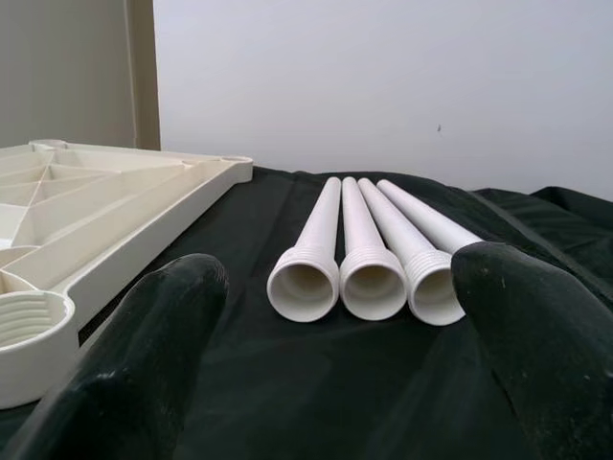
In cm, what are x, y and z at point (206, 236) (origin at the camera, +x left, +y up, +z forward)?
(10.8, -1.2, 42.0)

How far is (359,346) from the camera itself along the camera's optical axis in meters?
0.266

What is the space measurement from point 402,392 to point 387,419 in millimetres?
23

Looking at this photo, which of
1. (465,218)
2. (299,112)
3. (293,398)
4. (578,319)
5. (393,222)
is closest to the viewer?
(578,319)

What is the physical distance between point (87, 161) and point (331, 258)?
0.511 m

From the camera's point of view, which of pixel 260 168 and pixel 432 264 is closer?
pixel 432 264

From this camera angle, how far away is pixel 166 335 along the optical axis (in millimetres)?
66

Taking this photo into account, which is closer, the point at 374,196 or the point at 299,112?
the point at 374,196

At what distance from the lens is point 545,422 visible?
0.067m

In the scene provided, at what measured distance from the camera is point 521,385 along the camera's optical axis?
7.3 centimetres

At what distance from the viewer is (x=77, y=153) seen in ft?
2.031

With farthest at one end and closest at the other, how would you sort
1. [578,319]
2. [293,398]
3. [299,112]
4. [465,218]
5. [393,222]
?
[299,112]
[465,218]
[393,222]
[293,398]
[578,319]

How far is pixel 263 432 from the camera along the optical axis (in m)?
0.200

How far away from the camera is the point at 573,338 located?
61 millimetres

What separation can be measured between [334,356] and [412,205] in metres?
0.239

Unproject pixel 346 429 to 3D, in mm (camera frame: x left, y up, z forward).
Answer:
(-21, -108, 204)

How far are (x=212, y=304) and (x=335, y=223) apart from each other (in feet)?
0.988

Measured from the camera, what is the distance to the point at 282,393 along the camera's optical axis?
8.85 inches

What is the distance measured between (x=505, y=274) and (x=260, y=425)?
0.170 m

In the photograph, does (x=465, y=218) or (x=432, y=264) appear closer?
(x=432, y=264)

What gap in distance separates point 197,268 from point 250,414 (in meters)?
0.154

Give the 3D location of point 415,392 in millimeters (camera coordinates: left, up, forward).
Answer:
(-65, -100, 230)

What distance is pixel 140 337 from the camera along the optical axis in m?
0.062
